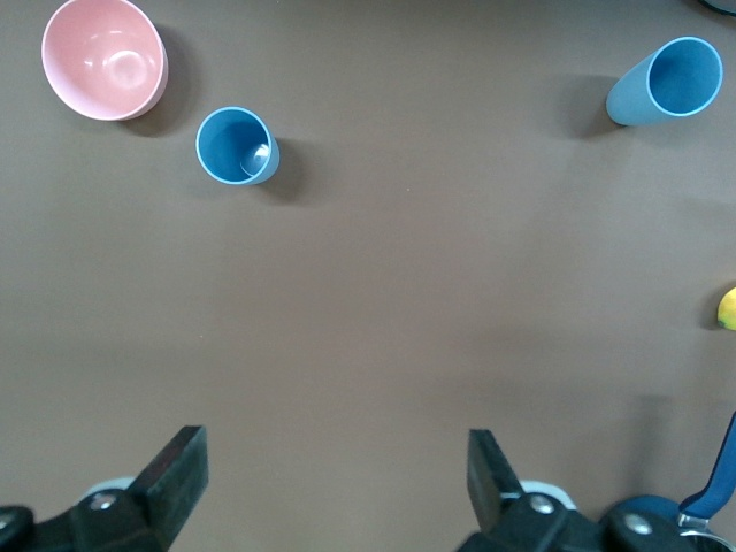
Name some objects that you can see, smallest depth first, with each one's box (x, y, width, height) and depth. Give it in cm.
1. blue cup: [606, 37, 117, 88], 50.5 cm
2. pink bowl: [41, 0, 127, 121], 53.0 cm
3. blue cup: [195, 106, 84, 79], 54.0 cm

